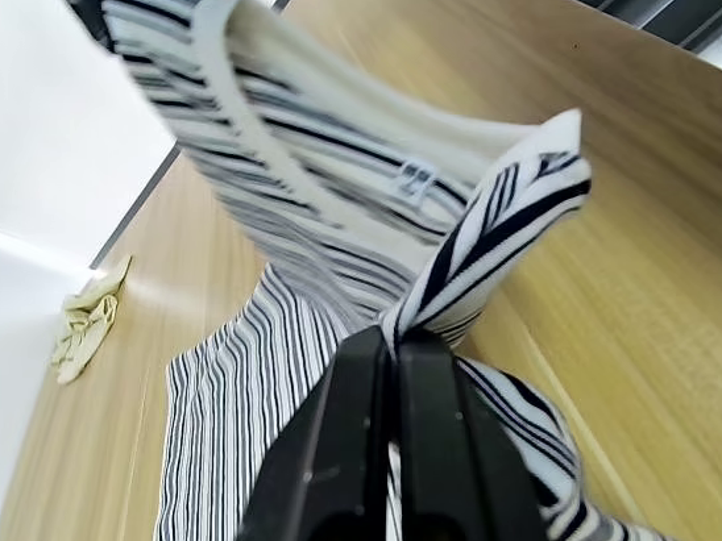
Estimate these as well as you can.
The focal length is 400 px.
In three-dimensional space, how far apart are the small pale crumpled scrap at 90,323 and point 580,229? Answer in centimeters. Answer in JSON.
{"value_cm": 76.5}

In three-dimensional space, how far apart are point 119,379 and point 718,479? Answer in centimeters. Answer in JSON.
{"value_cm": 59.7}

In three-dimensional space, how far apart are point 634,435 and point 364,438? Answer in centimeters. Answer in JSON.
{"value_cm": 13.7}

